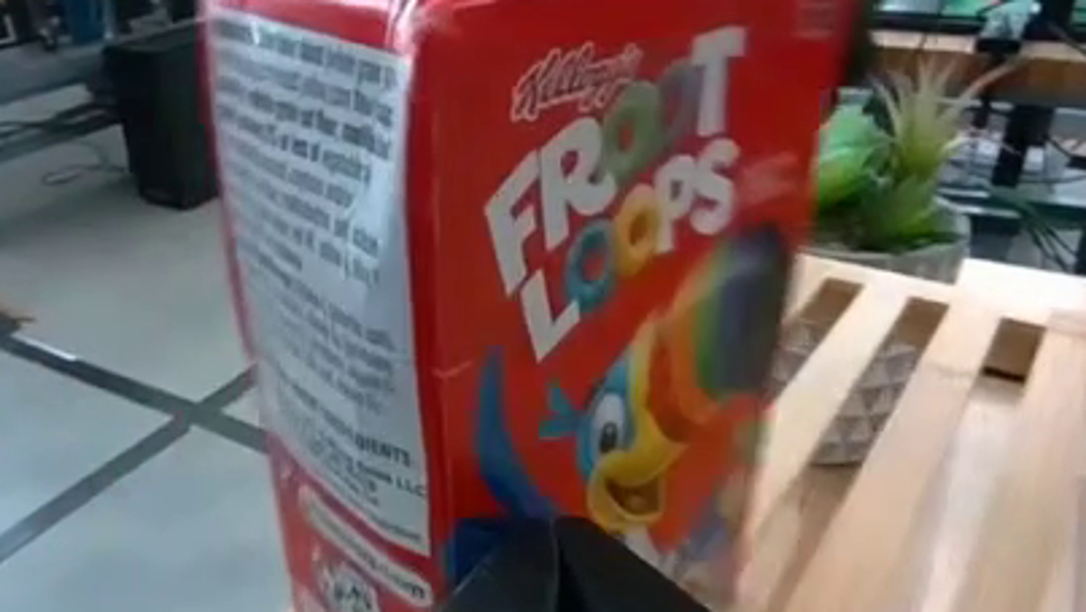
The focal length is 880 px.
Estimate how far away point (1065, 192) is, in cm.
242.9
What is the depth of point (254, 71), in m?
0.104
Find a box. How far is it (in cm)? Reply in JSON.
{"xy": [529, 265], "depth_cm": 10.2}
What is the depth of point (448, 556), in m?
0.108
